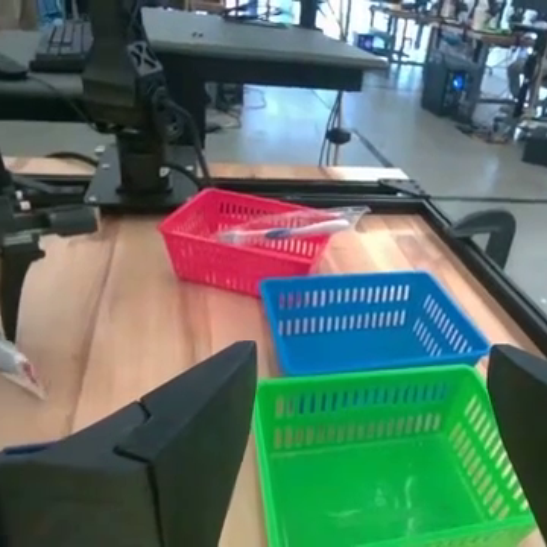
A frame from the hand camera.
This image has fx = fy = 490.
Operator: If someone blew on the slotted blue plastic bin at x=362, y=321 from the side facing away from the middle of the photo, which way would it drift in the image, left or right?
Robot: left
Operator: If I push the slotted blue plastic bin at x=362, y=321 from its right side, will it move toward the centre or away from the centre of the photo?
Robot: toward the centre
